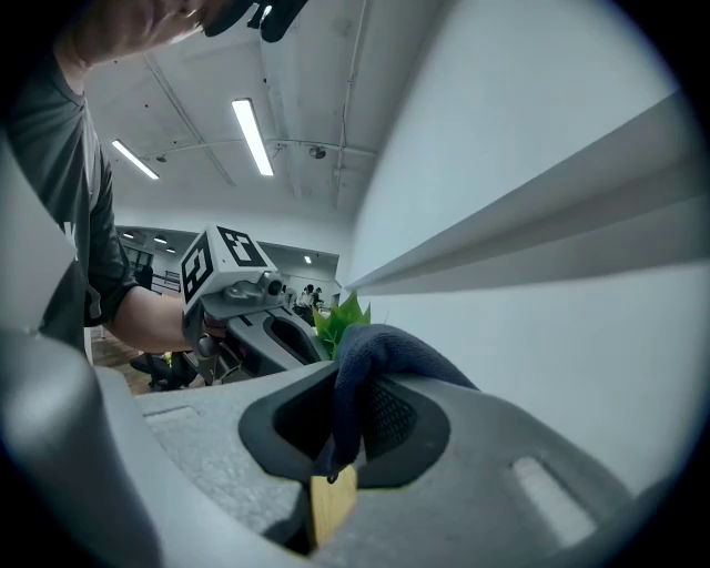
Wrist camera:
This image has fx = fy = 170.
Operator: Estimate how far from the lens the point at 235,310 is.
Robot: The point at 235,310 lies at roughly 5.1 inches from the camera.
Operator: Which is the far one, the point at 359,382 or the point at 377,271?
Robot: From the camera's viewpoint, the farther of the point at 359,382 and the point at 377,271 is the point at 377,271.
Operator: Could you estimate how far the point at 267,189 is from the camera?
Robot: The estimated depth of the point at 267,189 from the camera is 122.0 inches.
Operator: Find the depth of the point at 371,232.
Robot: The camera is separated from the point at 371,232 by 58.5 inches.
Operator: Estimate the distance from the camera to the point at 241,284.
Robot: The point at 241,284 lies at roughly 5.6 inches from the camera.
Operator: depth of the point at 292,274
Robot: The point at 292,274 lies at roughly 177.3 inches from the camera.
